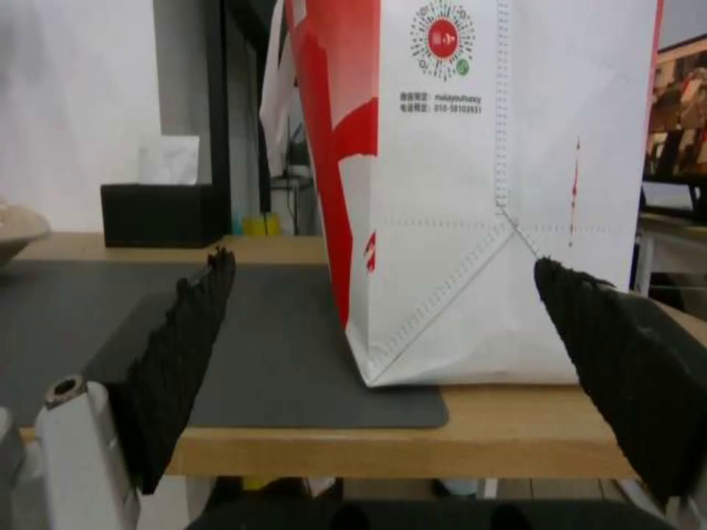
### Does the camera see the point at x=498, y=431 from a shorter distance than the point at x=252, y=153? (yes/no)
Yes

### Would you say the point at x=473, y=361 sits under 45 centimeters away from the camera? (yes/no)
Yes

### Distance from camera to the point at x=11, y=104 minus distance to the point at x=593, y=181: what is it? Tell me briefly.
With the point at x=593, y=181 set to zero depth, the point at x=11, y=104 sits at 56.5 centimeters.

